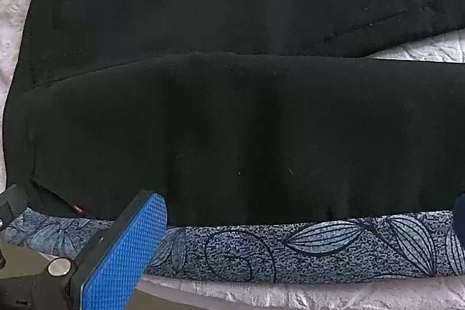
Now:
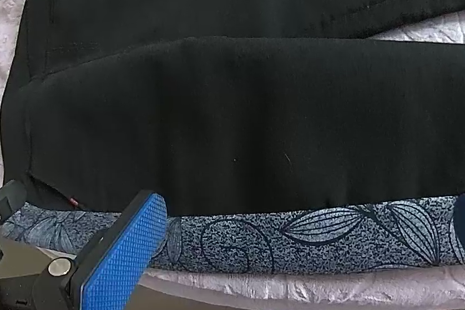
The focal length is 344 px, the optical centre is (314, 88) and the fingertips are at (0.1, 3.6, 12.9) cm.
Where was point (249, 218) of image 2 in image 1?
[253, 230]
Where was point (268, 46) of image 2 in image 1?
[274, 63]
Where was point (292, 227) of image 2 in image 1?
[294, 239]
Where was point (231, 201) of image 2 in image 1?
[235, 213]
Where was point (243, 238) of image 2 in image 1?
[247, 248]
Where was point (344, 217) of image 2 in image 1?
[345, 230]
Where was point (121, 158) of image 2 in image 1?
[126, 167]
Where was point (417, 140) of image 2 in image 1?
[417, 155]
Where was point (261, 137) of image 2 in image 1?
[265, 152]
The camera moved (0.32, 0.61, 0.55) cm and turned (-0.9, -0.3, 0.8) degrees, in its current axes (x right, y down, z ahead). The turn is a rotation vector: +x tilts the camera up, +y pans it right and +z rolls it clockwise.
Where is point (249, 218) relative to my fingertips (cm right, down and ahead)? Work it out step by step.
Same point in image 1: (253, 230)
Lens distortion: too large to triangulate
Depth ≈ 19.0 cm
Right of the camera ≈ -3.8 cm
Down from the camera ≈ 7.7 cm
Offset = (right, down, depth) - fingertips = (-3.8, 7.7, 19.0) - (0.1, 3.6, 12.9) = (-3.9, 4.1, 6.1) cm
Between the fingers? no
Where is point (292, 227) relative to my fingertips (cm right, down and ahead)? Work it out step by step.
Same point in image 1: (294, 239)
Lens distortion: too large to triangulate
Depth ≈ 18.5 cm
Right of the camera ≈ -1.3 cm
Down from the camera ≈ 8.0 cm
Offset = (right, down, depth) - fingertips = (-1.3, 8.0, 18.5) - (0.1, 3.6, 12.9) = (-1.4, 4.4, 5.6) cm
Between the fingers? no
